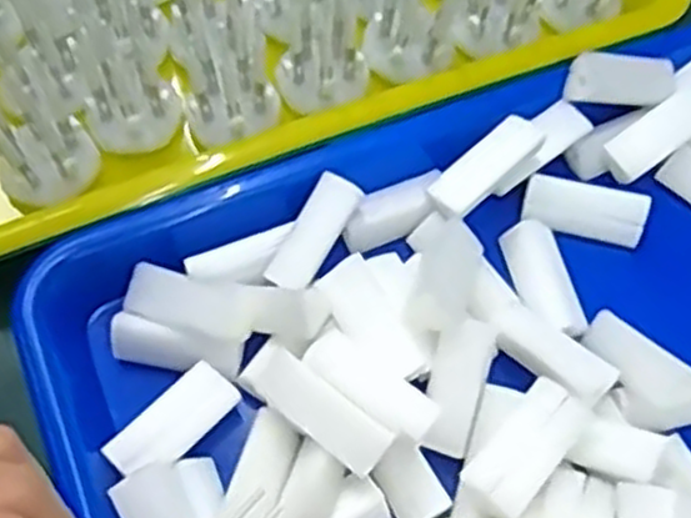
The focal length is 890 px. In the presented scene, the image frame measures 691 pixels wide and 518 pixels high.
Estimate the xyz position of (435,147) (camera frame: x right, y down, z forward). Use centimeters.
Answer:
(3.6, -4.4, 35.5)

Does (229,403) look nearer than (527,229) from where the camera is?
Yes

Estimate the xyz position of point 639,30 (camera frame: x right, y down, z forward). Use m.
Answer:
(0.122, -0.095, 0.372)

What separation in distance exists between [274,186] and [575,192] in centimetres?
11.7

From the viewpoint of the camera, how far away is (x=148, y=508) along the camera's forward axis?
10.89 inches

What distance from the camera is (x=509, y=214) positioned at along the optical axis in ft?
1.154

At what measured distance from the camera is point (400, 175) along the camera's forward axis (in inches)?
13.91

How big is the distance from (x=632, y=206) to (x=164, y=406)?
190mm

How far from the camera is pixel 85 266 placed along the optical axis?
32.0 cm

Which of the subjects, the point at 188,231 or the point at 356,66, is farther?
the point at 356,66

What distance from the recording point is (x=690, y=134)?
1.158ft

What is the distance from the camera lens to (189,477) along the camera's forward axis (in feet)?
0.972

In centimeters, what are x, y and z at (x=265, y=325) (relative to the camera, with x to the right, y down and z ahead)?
(-2.8, 2.3, 31.3)

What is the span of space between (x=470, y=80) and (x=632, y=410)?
0.139 metres

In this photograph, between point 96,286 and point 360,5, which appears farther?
point 360,5

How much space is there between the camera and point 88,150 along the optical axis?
13.70 inches

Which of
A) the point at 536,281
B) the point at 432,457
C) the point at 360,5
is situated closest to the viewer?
the point at 432,457

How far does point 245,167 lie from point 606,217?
14.0 cm

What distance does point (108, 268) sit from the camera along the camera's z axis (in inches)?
12.67

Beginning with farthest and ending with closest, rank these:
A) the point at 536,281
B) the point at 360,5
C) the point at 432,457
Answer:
the point at 360,5 > the point at 536,281 > the point at 432,457

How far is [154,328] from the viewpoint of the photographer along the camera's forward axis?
0.314 m

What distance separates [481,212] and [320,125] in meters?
0.071

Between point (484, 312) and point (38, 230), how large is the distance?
0.531ft
